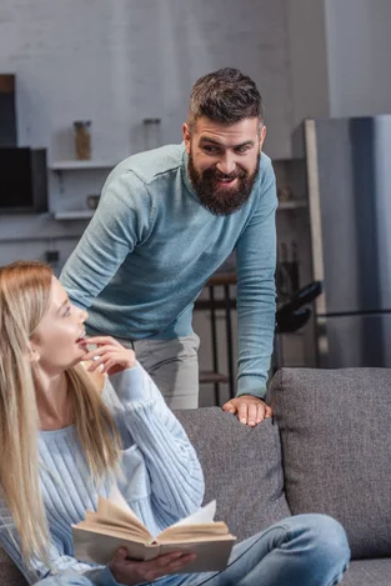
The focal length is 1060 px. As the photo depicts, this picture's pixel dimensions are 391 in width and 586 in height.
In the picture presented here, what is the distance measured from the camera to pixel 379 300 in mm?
6419

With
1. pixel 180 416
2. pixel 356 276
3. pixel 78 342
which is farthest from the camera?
pixel 356 276

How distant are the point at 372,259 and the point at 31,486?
15.3ft

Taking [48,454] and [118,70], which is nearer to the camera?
[48,454]

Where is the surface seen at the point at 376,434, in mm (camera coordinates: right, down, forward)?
(443, 345, 2591)

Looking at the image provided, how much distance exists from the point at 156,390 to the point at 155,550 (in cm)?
45

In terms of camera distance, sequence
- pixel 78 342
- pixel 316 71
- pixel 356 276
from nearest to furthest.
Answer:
pixel 78 342
pixel 356 276
pixel 316 71

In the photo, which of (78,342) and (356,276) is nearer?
(78,342)

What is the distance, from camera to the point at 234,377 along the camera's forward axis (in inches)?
305

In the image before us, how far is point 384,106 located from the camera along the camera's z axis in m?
7.38

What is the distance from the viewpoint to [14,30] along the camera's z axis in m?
8.48

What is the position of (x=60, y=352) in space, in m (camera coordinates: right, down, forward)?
(-0.26, 0.12, 2.04)

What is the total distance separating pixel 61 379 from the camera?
212 cm

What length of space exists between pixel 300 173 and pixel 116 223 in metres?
4.07

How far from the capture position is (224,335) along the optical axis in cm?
852

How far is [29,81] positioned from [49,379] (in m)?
6.70

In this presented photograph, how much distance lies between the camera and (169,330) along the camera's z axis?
2940 mm

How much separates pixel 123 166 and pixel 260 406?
0.72 m

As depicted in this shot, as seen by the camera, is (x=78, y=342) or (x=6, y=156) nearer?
(x=78, y=342)

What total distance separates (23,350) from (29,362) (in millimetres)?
29

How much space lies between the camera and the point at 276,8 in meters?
8.83

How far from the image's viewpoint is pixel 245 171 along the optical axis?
2573 mm

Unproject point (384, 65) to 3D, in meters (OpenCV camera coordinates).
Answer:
(1.30, -1.57, 7.37)
